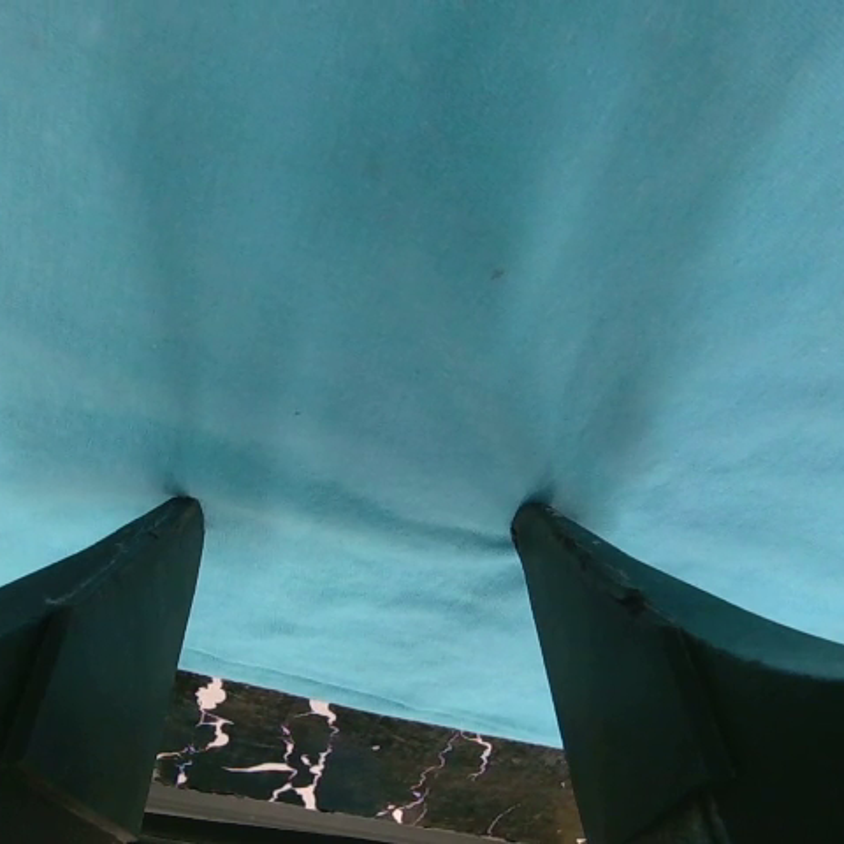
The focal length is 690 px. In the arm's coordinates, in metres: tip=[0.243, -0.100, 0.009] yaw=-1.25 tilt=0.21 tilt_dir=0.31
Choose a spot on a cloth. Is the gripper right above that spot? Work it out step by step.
Cloth: pixel (361, 276)
Spot straight below the gripper: (361, 515)
Error right in the picture ~ 0.000 m
Error up in the picture ~ 0.056 m
Picture right, in the arm's axes = (cos(yaw), sin(yaw)) = (cos(-1.25), sin(-1.25)) = (0.315, -0.949)
Picture up, in the arm's axes = (-sin(yaw), cos(yaw)) = (0.949, 0.315)
Move = error right * picture right + error up * picture up = 0.000 * (0.315, -0.949) + 0.056 * (0.949, 0.315) = (0.053, 0.018) m
New position = tip + move = (0.243, -0.100) + (0.053, 0.018) = (0.296, -0.082) m
Length of the move = sqrt(0.053**2 + 0.018**2) = 0.056 m
Lined up (within 0.02 m)? 0.056 >= 0.02, so no
